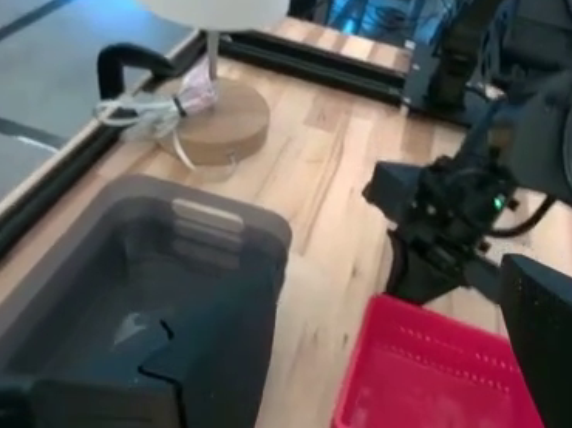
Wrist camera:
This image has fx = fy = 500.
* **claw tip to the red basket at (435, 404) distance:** 34 cm
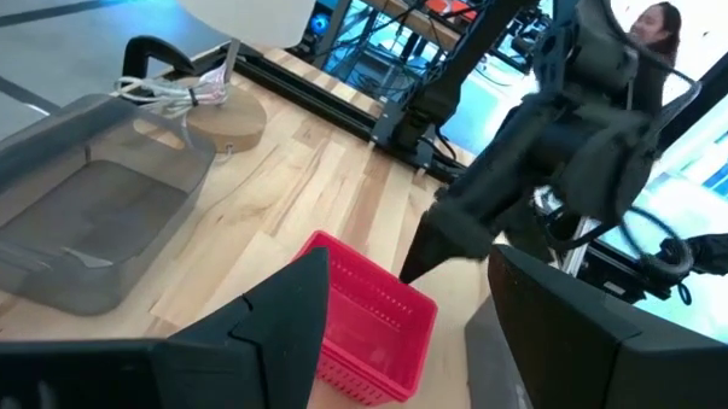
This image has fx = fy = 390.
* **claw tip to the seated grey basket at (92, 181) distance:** 44 cm
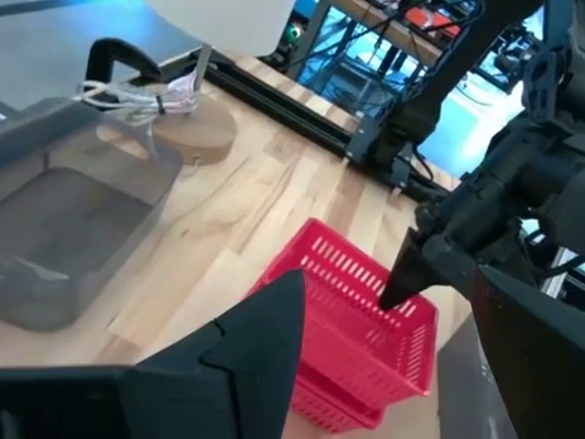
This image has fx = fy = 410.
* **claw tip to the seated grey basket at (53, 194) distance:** 43 cm
